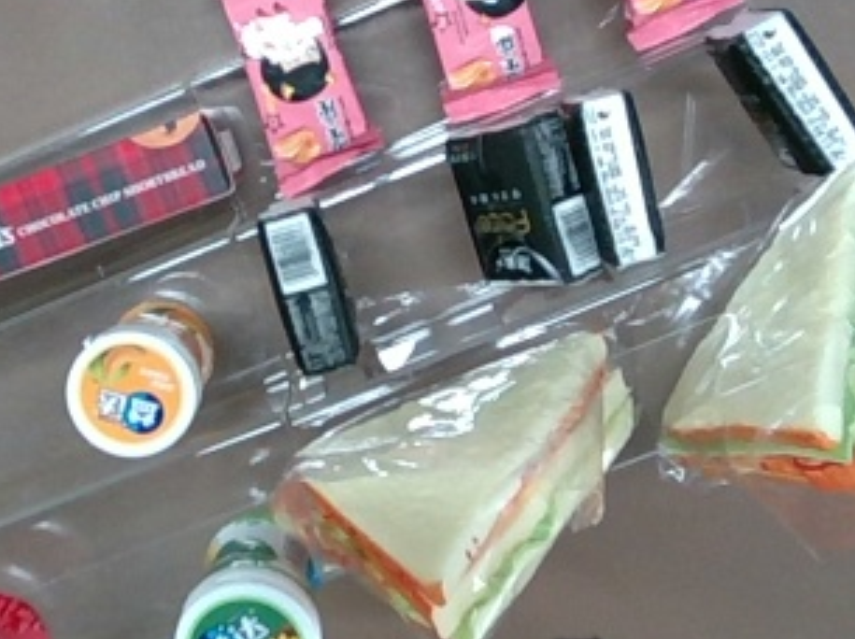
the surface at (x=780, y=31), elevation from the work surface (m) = 0.14
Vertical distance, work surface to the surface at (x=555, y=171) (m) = 0.14
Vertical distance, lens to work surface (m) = 0.61
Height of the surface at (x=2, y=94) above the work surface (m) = 0.00
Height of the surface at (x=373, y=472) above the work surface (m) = 0.21
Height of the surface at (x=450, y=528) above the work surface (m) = 0.25
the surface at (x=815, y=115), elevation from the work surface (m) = 0.14
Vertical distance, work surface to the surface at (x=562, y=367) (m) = 0.18
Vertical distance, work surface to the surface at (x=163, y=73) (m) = 0.00
